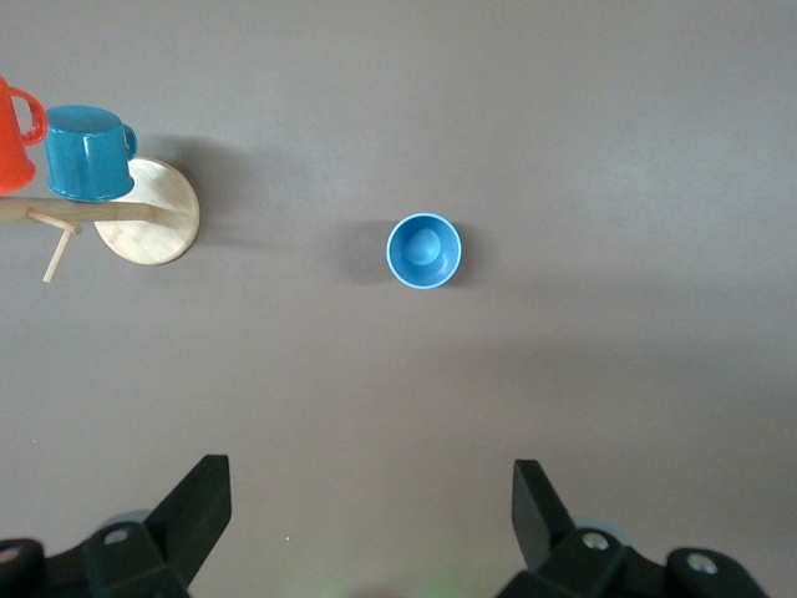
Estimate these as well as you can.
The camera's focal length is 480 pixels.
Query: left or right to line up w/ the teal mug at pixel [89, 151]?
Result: Left!
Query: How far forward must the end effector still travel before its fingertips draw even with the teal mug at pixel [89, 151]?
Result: 29.6 cm or so.
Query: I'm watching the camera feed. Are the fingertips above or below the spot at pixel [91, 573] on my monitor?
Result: In the photo, the fingertips are above the spot at pixel [91, 573].
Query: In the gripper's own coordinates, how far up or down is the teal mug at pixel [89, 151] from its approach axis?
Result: You'd move 17.9 cm up.
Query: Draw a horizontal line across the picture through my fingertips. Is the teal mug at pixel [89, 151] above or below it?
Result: In the picture, the teal mug at pixel [89, 151] is above the fingertips.
